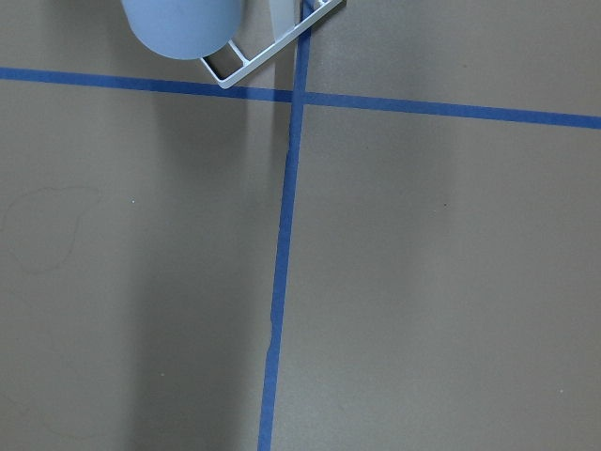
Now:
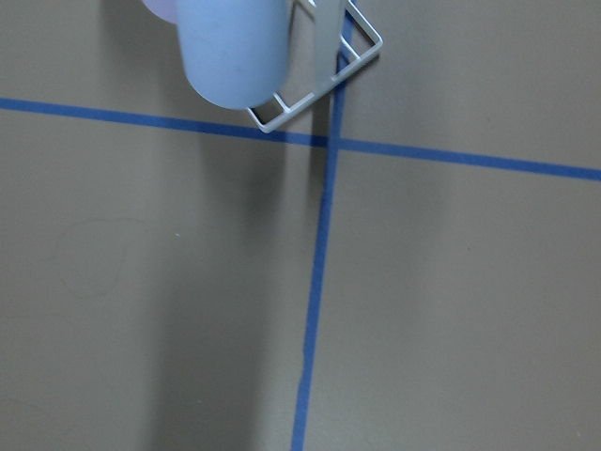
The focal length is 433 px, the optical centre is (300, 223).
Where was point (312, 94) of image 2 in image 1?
[273, 44]
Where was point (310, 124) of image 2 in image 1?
[273, 78]
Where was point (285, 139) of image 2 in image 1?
[245, 95]
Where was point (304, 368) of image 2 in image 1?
[273, 337]
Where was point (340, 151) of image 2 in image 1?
[306, 106]
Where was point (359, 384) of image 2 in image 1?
[330, 351]
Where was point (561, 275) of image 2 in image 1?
[541, 232]
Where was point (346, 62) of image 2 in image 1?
[311, 9]
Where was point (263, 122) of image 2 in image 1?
[221, 77]
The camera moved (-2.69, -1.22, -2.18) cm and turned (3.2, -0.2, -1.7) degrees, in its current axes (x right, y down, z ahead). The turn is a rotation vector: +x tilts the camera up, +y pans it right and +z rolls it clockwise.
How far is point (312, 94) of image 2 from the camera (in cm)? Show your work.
Same point in image 1: (273, 44)
Lens distortion: small
With the camera's turn undone = (273, 44) rotated by (-3.2, 0.2, 1.7) degrees = (280, 71)
Shift in x = 280 - 312 = -32 px
Pixels from centre = 280 - 300 = -20 px
Depth = (focal length · move right - pixels from centre · move ahead) / shift = (433 · (-2.69) - (-20) · (-2.18)) / (-32) = (-1164.77 - 43.6) / (-32) = -1208.37 / (-32) = 37.8 cm
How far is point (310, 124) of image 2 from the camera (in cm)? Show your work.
Same point in image 1: (273, 78)
Lens distortion: small
With the camera's turn undone = (273, 78) rotated by (-3.2, 0.2, 1.7) degrees = (279, 104)
Shift in x = 279 - 310 = -31 px
Pixels from centre = 279 - 300 = -21 px
Depth = (focal length · move right - pixels from centre · move ahead) / shift = (433 · (-2.69) - (-21) · (-2.18)) / (-31) = (-1164.77 - 45.78) / (-31) = -1210.55 / (-31) = 39.0 cm
